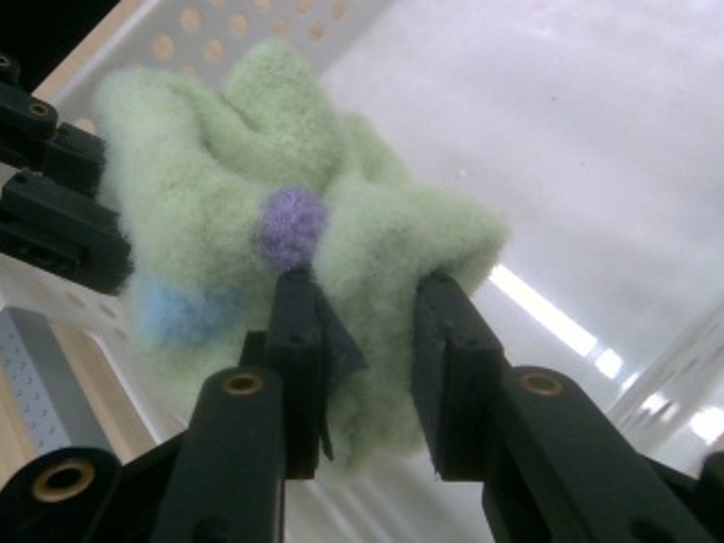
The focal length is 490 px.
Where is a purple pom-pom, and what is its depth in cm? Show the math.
Position in the image: (295, 211)
Opposite edges: (283, 269), (299, 189)
Apparent span = √((299 − 283)² + (269 − 189)²) = 82 px
Real span ≈ 1.5 cm
Distance = focal length × real span / apparent span = 490 × 1.5 / 82 = 9.0 cm
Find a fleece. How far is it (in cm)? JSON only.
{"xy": [259, 186], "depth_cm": 9.3}
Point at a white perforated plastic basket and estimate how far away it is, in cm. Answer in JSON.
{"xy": [598, 114], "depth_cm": 19.0}
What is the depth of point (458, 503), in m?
0.159
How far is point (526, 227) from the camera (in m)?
0.184
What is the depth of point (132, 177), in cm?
10.0
